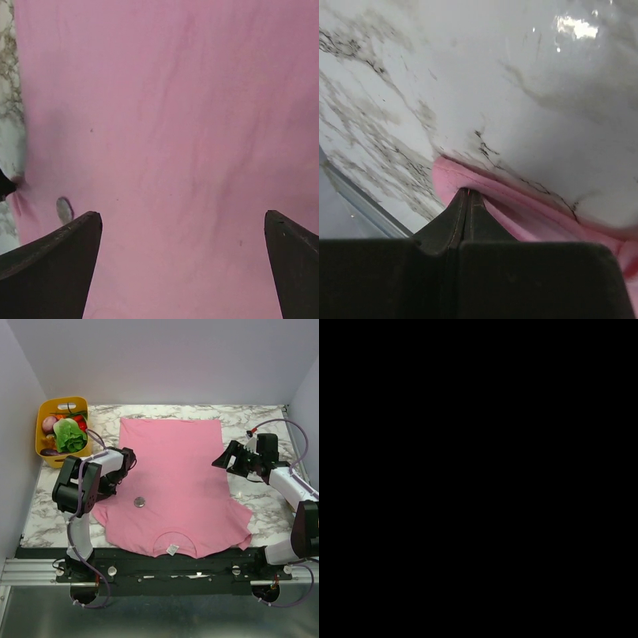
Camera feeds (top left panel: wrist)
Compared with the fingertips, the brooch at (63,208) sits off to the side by 176 mm to the left.
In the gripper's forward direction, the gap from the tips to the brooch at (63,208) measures 166 mm.
